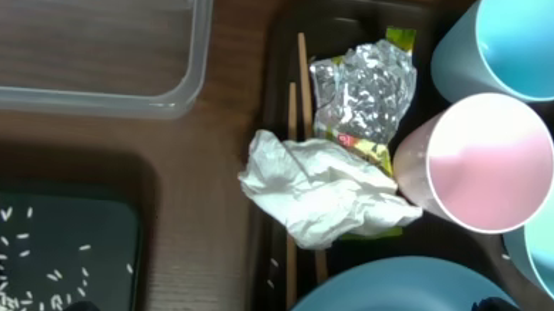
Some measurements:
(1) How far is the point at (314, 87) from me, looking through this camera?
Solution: 0.314 m
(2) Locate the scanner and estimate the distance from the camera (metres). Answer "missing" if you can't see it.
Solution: missing
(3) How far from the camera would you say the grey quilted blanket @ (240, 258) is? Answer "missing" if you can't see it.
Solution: missing
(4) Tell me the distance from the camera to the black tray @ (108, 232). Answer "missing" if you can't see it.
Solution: 0.305 m
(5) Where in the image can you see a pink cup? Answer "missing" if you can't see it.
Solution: (485, 164)
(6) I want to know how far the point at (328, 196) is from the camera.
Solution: 0.290 m
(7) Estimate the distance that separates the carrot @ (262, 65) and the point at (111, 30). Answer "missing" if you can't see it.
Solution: missing
